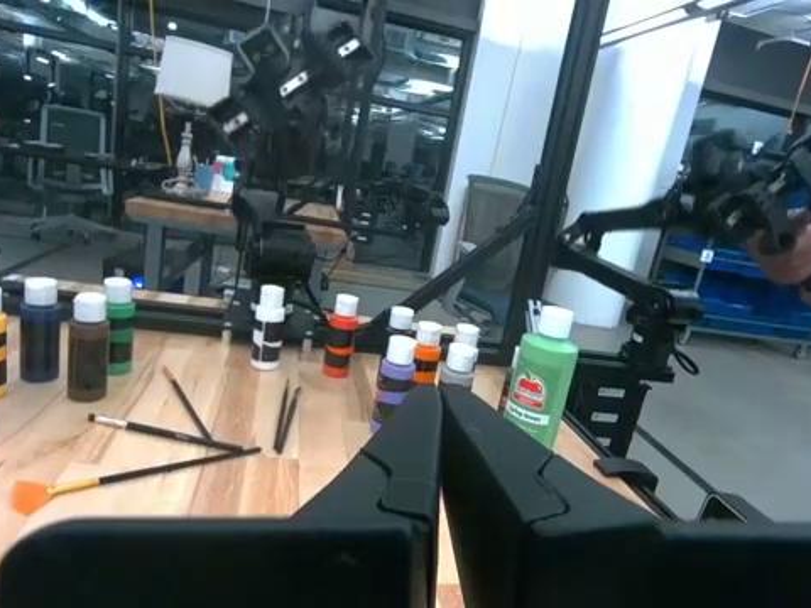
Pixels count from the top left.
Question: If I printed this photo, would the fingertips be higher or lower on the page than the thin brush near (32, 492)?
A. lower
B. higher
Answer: B

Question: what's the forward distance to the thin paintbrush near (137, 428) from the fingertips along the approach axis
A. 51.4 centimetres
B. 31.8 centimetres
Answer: B

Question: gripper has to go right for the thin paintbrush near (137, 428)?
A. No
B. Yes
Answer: A

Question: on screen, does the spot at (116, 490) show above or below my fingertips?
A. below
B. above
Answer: A

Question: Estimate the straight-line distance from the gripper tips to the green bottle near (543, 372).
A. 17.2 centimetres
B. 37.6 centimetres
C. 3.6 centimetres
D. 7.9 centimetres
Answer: B

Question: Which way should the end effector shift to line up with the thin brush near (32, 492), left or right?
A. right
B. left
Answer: B

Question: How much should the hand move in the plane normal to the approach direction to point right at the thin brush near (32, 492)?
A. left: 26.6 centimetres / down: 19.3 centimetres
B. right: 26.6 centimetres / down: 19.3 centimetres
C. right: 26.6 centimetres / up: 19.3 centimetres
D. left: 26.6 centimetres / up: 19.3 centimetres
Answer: A

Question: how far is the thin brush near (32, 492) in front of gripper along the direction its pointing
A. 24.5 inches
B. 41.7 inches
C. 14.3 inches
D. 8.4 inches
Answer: D

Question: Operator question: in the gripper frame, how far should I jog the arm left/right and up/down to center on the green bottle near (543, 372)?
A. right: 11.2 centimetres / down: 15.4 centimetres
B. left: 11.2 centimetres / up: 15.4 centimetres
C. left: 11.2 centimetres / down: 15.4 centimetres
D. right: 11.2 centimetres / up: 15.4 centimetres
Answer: A

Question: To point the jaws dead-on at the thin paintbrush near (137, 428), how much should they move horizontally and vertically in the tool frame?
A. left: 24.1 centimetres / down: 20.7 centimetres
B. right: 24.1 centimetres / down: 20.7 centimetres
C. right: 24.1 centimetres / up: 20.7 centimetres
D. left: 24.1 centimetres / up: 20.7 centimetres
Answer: A

